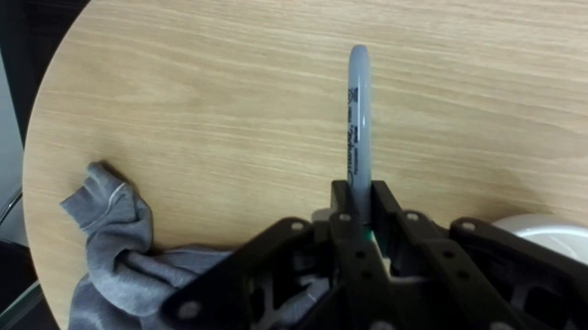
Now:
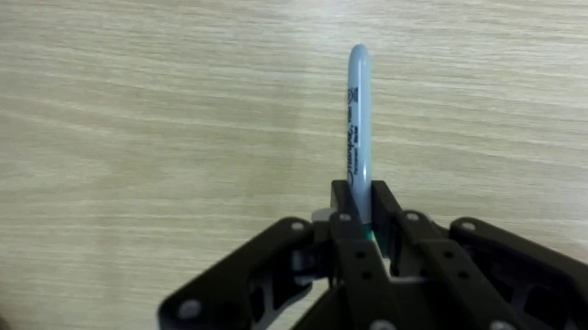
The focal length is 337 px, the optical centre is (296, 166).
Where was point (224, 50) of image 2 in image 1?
[275, 16]
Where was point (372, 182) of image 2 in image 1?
on the gripper
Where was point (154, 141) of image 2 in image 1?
[227, 77]
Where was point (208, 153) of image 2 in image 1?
[261, 87]
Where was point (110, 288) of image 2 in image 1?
[197, 170]
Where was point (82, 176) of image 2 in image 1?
[181, 96]
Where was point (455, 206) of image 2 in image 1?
[423, 136]
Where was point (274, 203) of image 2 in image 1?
[302, 124]
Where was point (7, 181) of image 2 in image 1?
[136, 96]
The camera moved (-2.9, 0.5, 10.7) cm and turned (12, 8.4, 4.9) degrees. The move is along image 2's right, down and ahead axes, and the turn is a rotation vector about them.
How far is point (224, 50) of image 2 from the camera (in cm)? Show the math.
Same point in image 1: (275, 16)
Lens distortion: small
Corrected for the turn = (275, 16) rotated by (-12, -8.4, -4.9) degrees = (218, 96)
Disparity in y = 96 - 50 = 46 px
Pixels from centre = 96 - 166 = -70 px
Depth = (focal length * move down - pixels from centre * move ahead) / disparity = (337 * 0.5 - (-70) * 10.7) / 46 = (168.5 - (-749)) / 46 = 917.5 / 46 = 19.9 cm
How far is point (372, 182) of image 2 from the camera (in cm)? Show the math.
Same point in image 1: it moves with the camera, so can't triangulate
Estimated depth ≈ 16.4 cm
